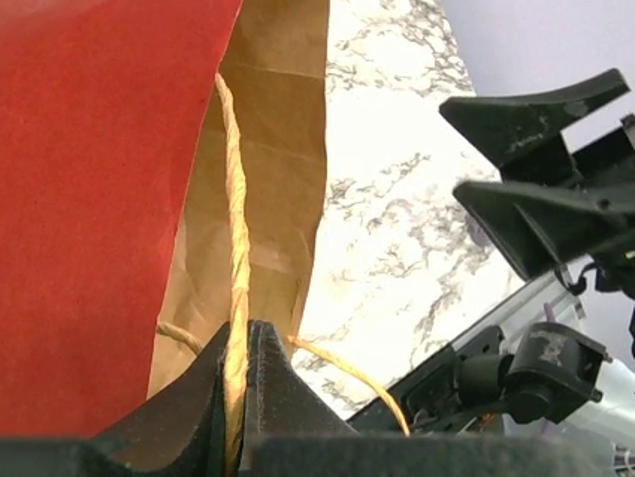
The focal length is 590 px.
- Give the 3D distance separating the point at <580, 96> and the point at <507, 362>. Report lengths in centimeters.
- About 30.5 centimeters apart.
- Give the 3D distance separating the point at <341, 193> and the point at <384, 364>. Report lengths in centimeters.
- About 17.9 centimeters apart.
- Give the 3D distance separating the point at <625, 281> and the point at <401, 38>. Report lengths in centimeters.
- About 43.3 centimeters apart.
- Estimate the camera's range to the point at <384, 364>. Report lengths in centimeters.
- The camera is 59.5 centimeters from the point at <384, 364>.
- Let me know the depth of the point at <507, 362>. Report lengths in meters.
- Approximately 0.615 meters.
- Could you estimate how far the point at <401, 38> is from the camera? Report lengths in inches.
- It's roughly 29.2 inches from the lens.
